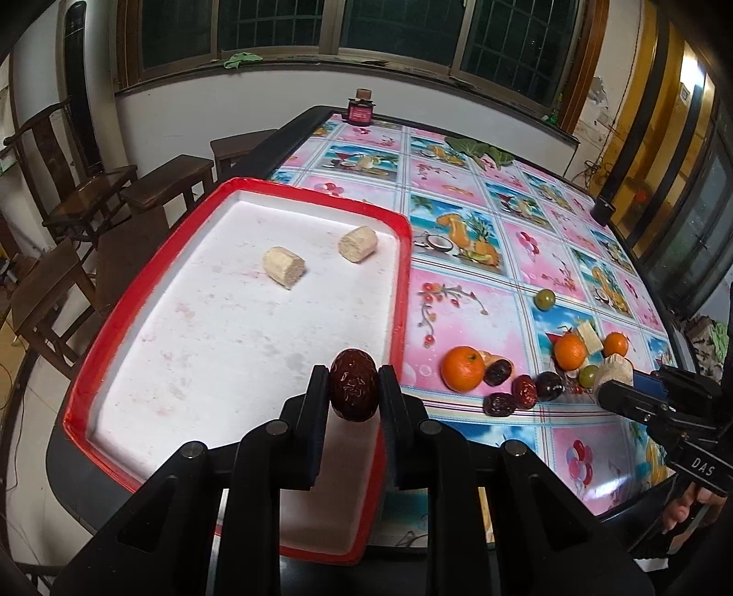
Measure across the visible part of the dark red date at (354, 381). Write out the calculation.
True size ≈ 3.2 cm
Opposite edges: (354, 348), (354, 422)
Size in the image = 422 - 348 = 74 px
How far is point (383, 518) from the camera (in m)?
0.135
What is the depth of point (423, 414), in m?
0.087
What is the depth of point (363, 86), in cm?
104.9
